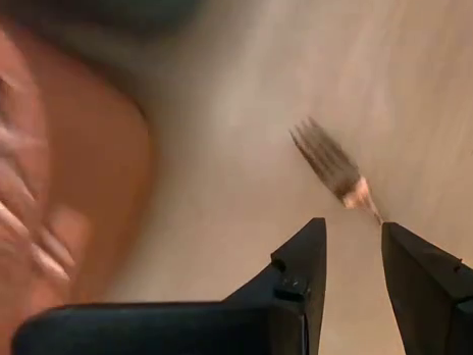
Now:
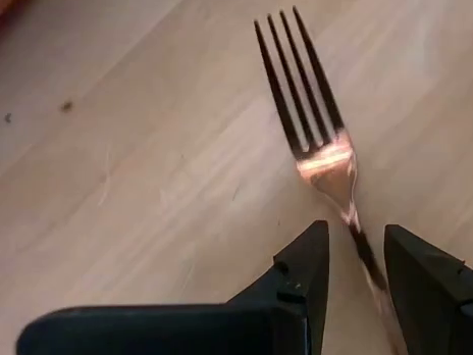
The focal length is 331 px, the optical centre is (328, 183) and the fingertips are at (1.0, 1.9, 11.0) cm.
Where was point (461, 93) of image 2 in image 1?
[413, 121]
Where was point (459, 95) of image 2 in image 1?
[412, 123]
